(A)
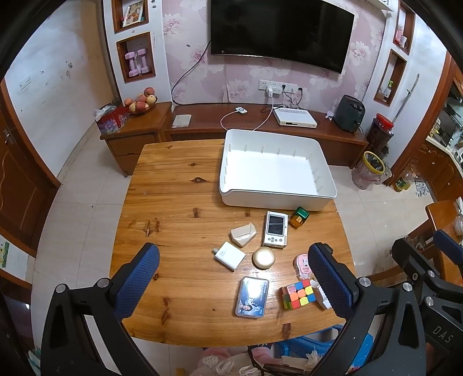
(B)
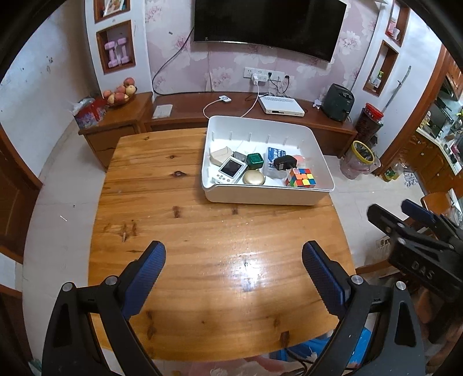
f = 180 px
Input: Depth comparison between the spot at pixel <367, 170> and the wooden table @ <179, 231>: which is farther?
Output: the spot at pixel <367, 170>
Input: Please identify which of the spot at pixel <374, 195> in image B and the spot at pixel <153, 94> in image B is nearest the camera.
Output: the spot at pixel <153, 94> in image B
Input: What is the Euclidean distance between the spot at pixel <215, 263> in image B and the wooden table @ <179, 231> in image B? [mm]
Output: ~102 millimeters
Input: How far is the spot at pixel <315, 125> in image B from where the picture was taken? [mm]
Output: ~1151 millimeters
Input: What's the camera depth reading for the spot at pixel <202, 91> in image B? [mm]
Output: ~1228 millimeters
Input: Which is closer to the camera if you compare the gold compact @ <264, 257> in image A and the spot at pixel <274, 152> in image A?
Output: the gold compact @ <264, 257> in image A
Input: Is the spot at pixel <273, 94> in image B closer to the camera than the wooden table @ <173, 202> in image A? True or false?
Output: false
